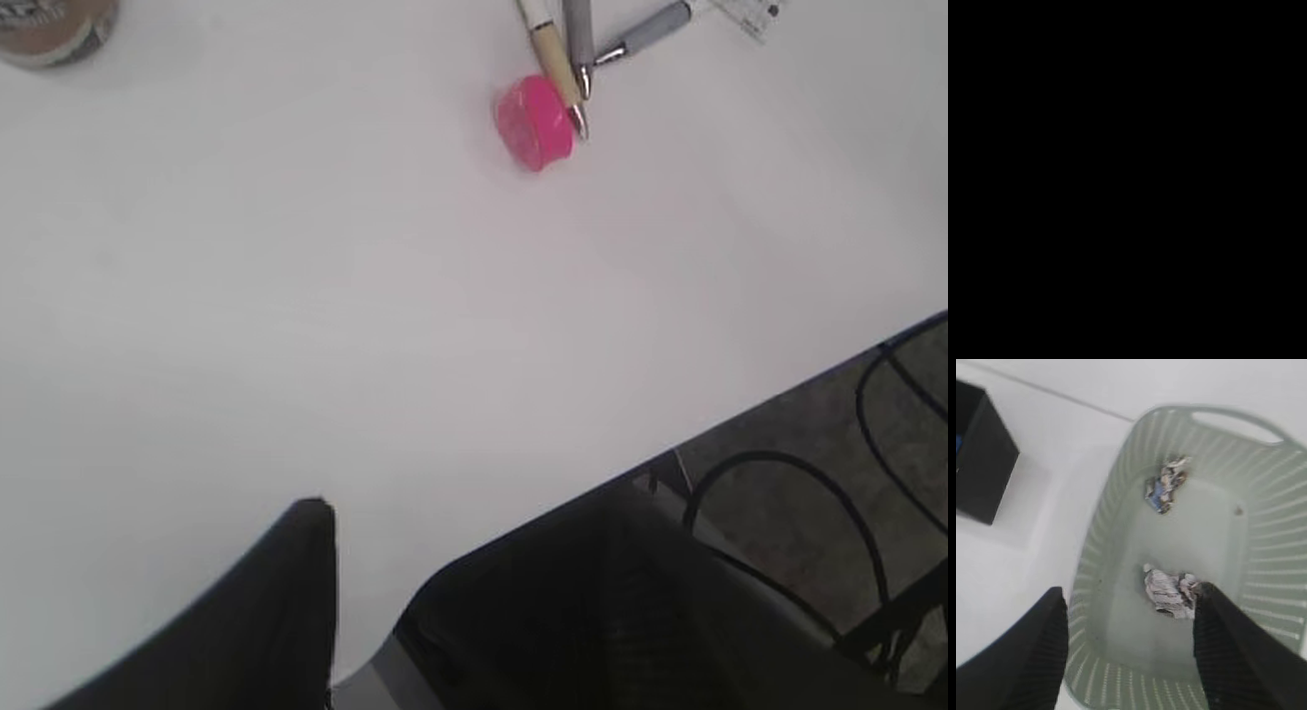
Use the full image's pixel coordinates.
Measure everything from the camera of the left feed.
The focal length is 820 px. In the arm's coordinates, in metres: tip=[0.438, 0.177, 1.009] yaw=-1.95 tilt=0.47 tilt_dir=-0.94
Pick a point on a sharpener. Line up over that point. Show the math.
Sharpener: at (532, 122)
Spot straight below the gripper: (321, 422)
Offset right in the image ≈ 0.085 m
Offset up in the image ≈ 0.131 m
Image right, in the arm's axes = (cos(yaw), sin(yaw)) = (cos(-1.95), sin(-1.95)) = (-0.370, -0.929)
Image up, in the arm's axes = (-sin(yaw), cos(yaw)) = (0.929, -0.370)
Move = offset right · image right + offset up · image up = 0.085 · (-0.370, -0.929) + 0.131 · (0.929, -0.370) = (0.090, -0.127) m
New position = tip + move = (0.438, 0.177) + (0.090, -0.127) = (0.528, 0.050) m
Distance to move = √(0.090² + (-0.127)²) = 0.156 m
Lined up to begin with (within 0.02 m)? 0.156 ≥ 0.02, so no
